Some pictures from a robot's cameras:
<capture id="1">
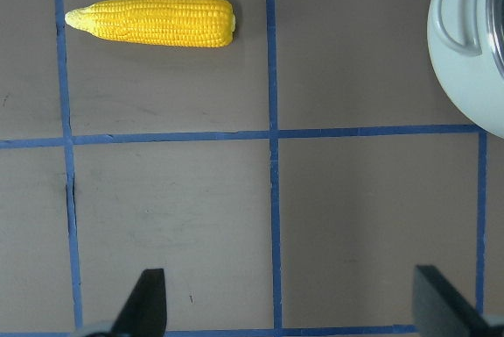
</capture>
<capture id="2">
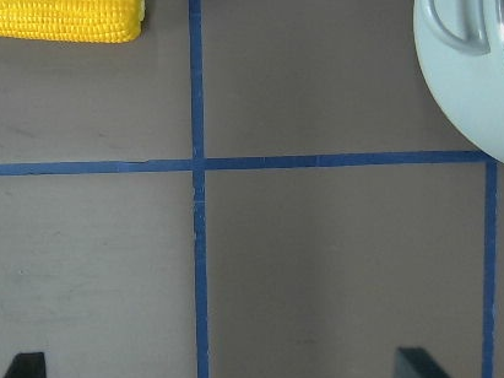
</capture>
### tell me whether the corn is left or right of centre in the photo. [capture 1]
left

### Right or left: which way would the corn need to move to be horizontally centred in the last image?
right

